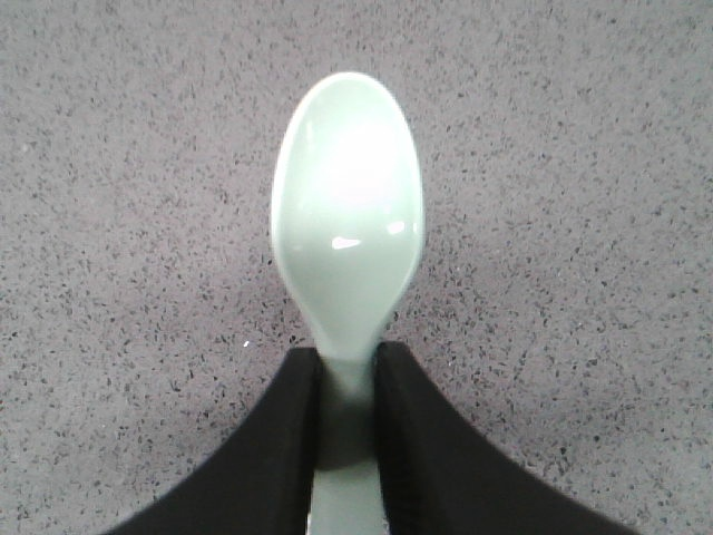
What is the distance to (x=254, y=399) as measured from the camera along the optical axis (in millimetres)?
251

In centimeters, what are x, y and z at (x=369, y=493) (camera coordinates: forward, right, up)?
(11.0, 0.5, -4.9)

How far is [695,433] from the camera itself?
0.798ft

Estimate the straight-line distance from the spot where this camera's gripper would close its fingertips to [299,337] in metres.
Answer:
0.14

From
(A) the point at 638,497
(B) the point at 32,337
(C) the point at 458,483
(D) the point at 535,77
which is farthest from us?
(D) the point at 535,77

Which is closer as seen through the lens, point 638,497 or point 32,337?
point 638,497

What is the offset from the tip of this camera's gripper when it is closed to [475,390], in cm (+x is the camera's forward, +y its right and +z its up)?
(13.0, 5.9, -3.6)

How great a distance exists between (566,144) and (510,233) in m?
0.06

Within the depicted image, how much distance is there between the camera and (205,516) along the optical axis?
6.2cm

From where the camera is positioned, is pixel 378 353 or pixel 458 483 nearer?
pixel 458 483

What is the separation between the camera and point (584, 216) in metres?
0.27

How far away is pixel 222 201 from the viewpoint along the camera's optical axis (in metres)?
0.28

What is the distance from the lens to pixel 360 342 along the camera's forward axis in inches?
4.40

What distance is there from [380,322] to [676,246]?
21.9 centimetres

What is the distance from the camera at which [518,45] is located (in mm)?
305

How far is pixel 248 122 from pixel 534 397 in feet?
0.65

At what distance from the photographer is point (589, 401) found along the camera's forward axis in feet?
0.81

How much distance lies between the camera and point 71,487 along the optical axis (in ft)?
0.79

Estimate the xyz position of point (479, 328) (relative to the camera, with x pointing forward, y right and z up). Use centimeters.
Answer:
(25.9, 6.3, -3.9)

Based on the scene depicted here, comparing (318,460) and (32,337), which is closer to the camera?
(318,460)

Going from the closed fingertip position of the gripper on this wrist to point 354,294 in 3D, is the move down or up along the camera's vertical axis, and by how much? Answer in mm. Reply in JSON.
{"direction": "up", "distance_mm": 20}

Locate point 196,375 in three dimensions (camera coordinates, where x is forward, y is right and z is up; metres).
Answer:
(0.255, -0.068, -0.060)

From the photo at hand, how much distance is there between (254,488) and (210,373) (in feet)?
0.64

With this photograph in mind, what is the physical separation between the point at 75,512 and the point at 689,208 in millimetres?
316

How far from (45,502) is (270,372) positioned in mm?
109

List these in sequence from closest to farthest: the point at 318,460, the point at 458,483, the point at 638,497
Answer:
the point at 458,483
the point at 318,460
the point at 638,497

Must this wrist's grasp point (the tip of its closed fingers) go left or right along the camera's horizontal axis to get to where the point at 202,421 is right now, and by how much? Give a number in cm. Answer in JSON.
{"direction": "left", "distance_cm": 6.4}
